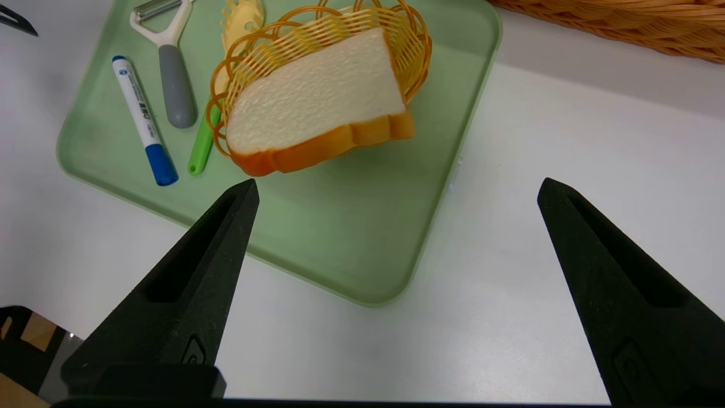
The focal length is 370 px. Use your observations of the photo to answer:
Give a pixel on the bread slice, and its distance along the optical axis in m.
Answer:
[317, 113], 0.244 m

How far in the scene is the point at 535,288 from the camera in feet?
0.905

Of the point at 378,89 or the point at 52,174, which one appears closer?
the point at 378,89

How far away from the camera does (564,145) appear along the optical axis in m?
0.284

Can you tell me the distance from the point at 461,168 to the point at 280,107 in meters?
0.149

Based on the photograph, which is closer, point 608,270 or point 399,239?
point 608,270

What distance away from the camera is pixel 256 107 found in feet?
0.896

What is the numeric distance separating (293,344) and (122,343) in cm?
26.2

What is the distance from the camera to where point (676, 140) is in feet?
0.881

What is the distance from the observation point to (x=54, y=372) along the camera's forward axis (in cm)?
48.0

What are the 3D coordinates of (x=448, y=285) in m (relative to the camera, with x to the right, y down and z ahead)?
(0.065, 0.062, 0.289)

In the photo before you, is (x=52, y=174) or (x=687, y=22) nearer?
(x=687, y=22)

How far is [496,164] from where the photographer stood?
293 millimetres

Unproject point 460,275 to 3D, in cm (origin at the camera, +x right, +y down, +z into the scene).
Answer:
(7.5, 5.4, 28.8)

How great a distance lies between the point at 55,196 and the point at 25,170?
52mm

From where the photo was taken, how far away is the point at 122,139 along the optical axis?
14.47 inches

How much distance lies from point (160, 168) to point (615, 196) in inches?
15.09

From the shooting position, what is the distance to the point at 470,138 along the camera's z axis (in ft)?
0.981
